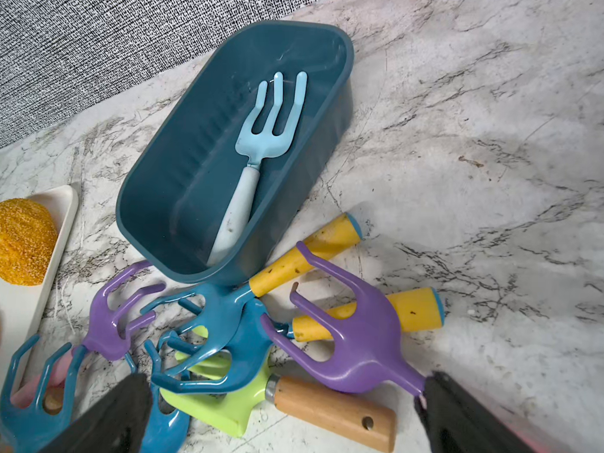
**Question:** Suppose someone exchanges the positions of the yellow handle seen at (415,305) and the round bun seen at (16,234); where would the round bun sit relative to the yellow handle in the photo, right or left?
**Answer:** Right.

**Question:** Splitting the image down the middle and listing items per half, on which half's list, left or right, does the round bun not appear?
**Answer:** Right.

**Question:** Turn this picture through a half turn: is the yellow handle then on the right or left of it?
**Answer:** Left.

**Question:** If a flash went off at the camera, which object would its light reach last, the yellow handle or the round bun?
**Answer:** The round bun.

